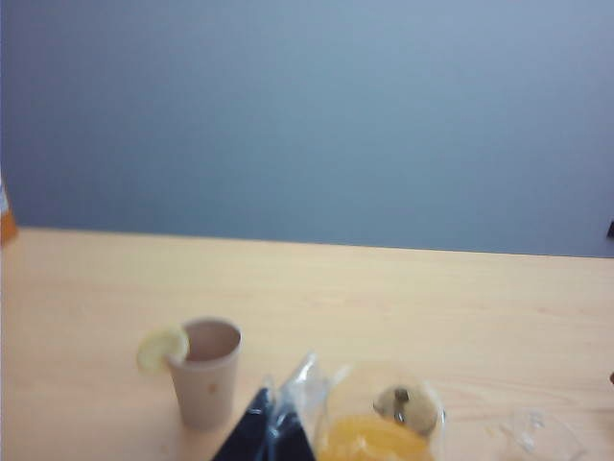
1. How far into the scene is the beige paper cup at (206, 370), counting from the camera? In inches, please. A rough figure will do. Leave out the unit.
16
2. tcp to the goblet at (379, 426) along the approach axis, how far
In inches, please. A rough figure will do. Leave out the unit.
5
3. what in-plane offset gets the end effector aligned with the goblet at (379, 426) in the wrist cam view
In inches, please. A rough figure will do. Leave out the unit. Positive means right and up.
[2, -6]
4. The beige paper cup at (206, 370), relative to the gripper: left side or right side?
left
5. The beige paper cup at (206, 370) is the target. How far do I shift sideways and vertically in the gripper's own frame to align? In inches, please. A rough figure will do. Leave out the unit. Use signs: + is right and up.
[-4, -9]
